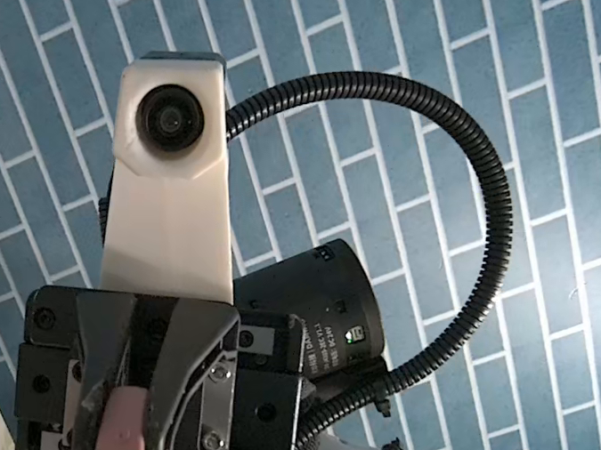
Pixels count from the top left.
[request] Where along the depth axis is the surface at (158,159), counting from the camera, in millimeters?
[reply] 177 millimeters
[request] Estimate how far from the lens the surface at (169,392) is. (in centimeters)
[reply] 15.0 centimeters
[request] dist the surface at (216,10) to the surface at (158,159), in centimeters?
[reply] 48.4 centimeters
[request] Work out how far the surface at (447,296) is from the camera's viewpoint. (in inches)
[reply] 28.8 inches
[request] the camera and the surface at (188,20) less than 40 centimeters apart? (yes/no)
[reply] no
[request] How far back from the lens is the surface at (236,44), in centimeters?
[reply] 63.6 centimeters
